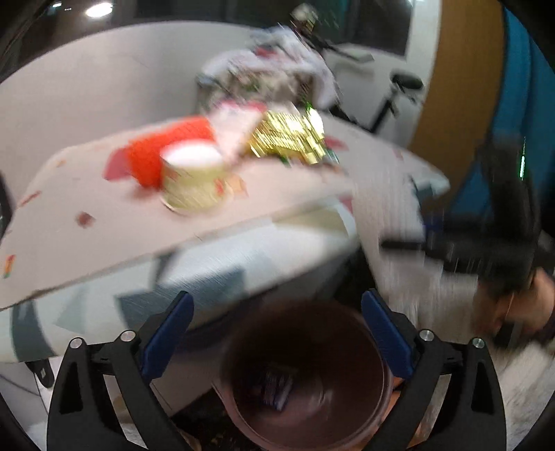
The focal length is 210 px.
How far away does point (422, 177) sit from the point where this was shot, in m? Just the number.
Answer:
0.399
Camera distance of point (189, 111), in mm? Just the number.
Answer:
1098
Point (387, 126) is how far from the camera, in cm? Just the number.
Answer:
120.0
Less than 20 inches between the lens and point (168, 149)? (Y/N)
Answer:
Y.
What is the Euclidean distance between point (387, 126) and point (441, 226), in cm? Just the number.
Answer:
139.2
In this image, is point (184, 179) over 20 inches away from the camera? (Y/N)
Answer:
N.
